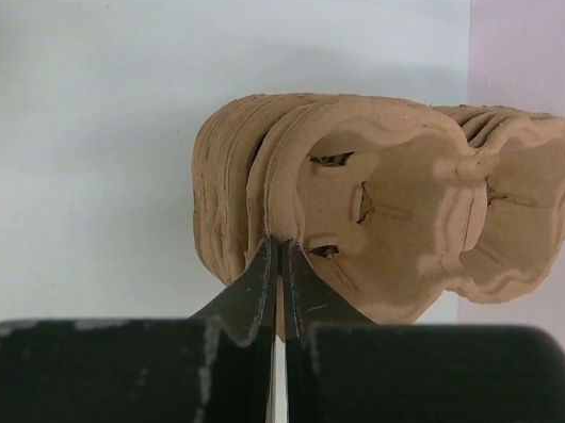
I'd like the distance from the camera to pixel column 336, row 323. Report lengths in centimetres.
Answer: About 7.9 centimetres.
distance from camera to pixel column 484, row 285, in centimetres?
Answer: About 23.3 centimetres.
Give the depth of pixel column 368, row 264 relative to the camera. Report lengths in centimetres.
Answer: About 22.8 centimetres.
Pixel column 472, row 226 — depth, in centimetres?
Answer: About 22.9 centimetres.
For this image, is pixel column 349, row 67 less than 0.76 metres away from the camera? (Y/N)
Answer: Y.
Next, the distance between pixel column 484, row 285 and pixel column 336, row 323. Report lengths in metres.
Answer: About 0.187 metres.
